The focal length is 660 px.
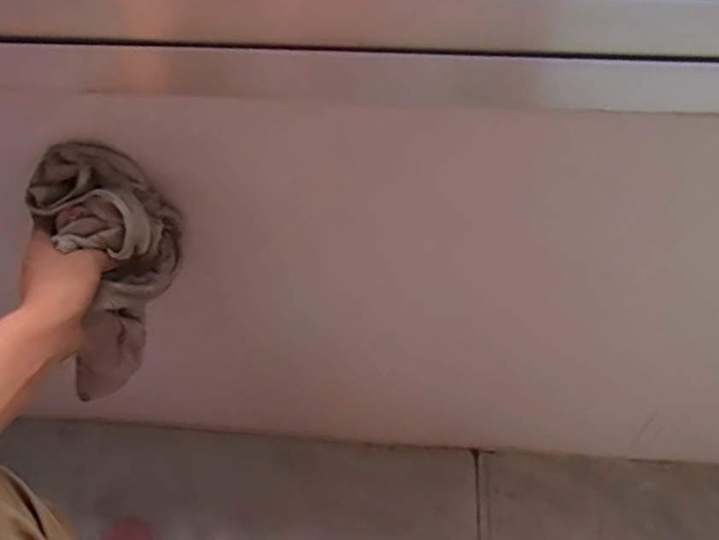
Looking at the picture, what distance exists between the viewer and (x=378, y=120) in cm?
79.2

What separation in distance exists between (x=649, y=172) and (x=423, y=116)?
41.8 centimetres

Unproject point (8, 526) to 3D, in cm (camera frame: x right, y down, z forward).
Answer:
(-26.4, 19.4, 49.6)

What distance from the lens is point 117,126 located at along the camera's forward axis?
1.887 ft

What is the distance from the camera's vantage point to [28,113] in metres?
0.572

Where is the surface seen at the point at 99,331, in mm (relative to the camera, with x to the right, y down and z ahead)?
(-237, 56, 599)

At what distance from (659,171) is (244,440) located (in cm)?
76.8

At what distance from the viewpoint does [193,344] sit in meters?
0.930

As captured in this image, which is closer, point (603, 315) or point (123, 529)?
point (123, 529)

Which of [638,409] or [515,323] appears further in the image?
[638,409]

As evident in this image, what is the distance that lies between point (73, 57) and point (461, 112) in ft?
1.641

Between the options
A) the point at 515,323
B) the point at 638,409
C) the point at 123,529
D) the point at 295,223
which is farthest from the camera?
the point at 638,409

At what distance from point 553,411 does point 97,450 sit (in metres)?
0.767

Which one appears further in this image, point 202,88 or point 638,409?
point 638,409

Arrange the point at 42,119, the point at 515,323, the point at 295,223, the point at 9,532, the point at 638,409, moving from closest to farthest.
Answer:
the point at 9,532, the point at 42,119, the point at 295,223, the point at 515,323, the point at 638,409

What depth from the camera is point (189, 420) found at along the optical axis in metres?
1.001

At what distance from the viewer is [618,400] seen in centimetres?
121.8

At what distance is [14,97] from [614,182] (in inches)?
32.41

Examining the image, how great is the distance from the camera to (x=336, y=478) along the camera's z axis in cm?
98.1

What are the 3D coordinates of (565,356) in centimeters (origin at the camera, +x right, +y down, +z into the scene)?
(35.8, 15.1, 114.2)

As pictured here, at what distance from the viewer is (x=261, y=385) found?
3.261 feet

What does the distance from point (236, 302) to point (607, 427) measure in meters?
0.763

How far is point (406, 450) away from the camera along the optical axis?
103.4cm
